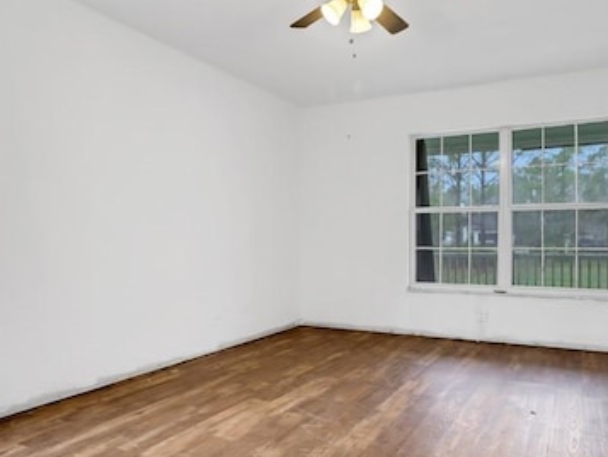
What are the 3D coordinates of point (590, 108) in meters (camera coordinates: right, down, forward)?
(2.88, -1.20, 4.88)

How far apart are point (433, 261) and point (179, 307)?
2.95 m

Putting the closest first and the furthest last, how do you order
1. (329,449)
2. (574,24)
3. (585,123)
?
(329,449) < (574,24) < (585,123)

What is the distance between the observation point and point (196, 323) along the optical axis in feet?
15.5

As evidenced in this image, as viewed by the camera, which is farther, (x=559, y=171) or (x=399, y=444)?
(x=559, y=171)

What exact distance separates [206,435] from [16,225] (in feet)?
6.03

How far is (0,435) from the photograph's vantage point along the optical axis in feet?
9.40

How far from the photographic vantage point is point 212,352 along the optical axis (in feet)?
16.0

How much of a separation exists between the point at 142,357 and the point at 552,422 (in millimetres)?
3169

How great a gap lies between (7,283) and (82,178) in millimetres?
926

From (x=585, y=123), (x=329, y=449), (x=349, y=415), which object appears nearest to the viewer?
(x=329, y=449)

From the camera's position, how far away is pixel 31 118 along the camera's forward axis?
342cm

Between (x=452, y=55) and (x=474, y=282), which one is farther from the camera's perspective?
(x=474, y=282)

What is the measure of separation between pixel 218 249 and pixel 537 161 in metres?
3.49

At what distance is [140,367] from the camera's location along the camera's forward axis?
4118mm

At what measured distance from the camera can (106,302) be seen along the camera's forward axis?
387cm

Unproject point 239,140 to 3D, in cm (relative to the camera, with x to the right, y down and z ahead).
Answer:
(-68, -92, 540)

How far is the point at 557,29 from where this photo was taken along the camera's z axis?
398 centimetres

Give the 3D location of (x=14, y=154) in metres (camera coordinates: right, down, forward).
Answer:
(-1.85, -0.46, 3.31)

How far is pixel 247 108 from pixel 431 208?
239 centimetres

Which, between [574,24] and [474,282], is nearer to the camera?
[574,24]

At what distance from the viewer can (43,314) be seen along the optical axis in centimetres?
342

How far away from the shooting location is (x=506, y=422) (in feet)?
9.57
